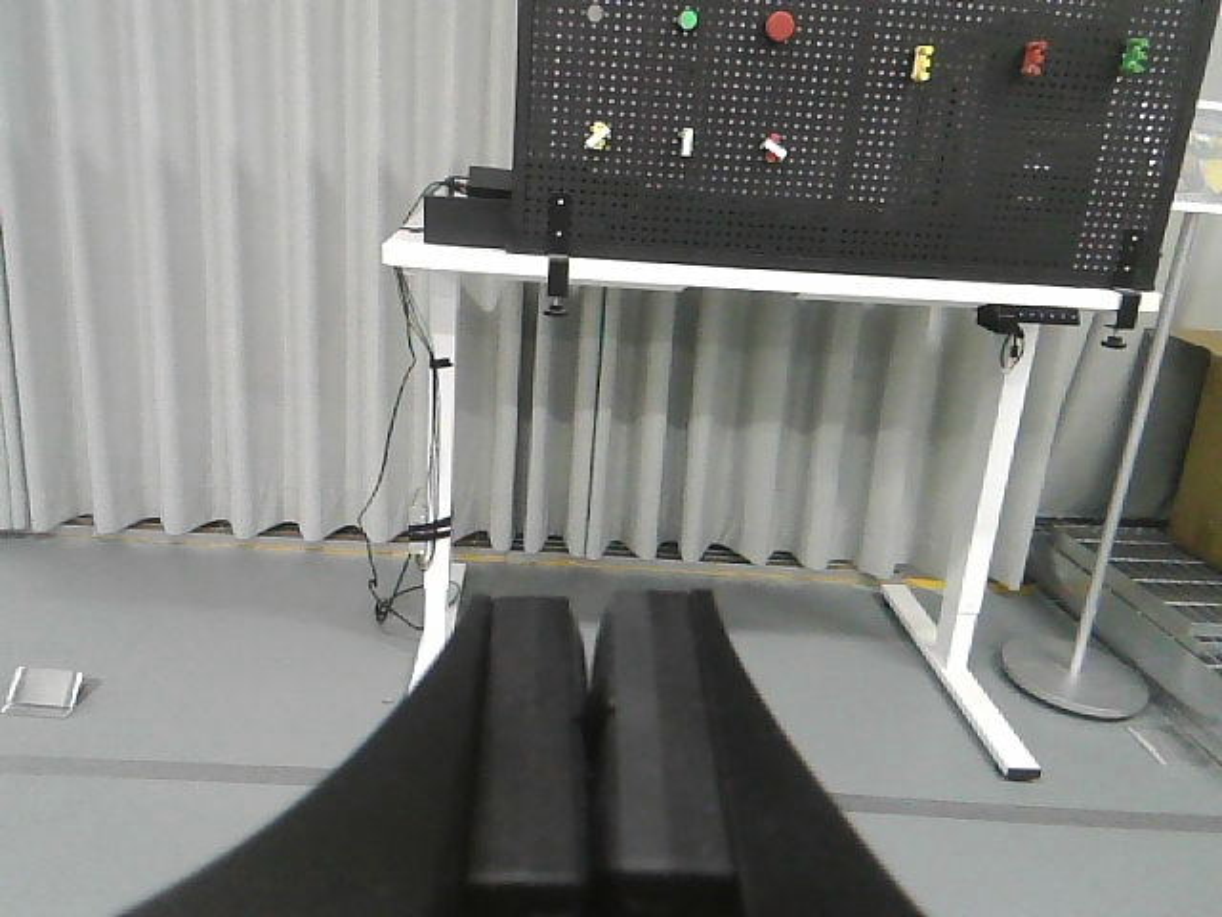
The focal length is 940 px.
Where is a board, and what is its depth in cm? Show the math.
Position in the image: (842, 170)
Endpoints: (516, 107), (1185, 146)
Size in pixels = √((1185 - 516)² + (146 - 107)²) = 670 px
True size ≈ 97.8 cm
Depth = focal length · true size / size in pixels = 940 · 97.8 / 670 = 137.2 cm
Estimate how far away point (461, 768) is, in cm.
8.3
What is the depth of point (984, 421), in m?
1.792
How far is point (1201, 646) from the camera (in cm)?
180.8
